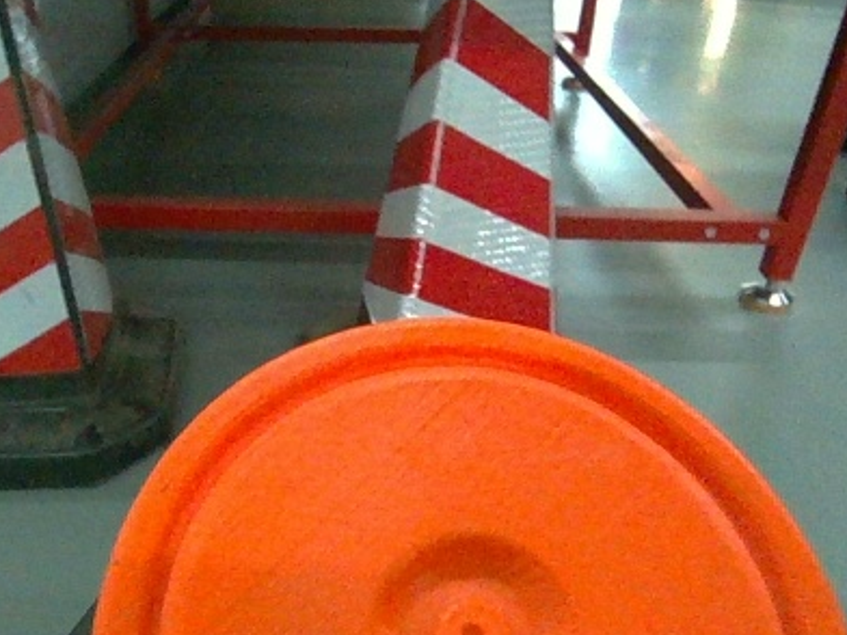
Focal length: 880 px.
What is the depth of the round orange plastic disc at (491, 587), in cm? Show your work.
Physical size ~ 5.3 cm
Edge pixels: (104, 587), (828, 587)
Apparent size = 828 - 104 = 724 px
Depth = focal length * physical size / apparent size = 880 * 5.3 / 724 = 6.4 cm
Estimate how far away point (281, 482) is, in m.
0.06
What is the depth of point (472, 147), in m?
0.93
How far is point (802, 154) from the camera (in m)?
1.27
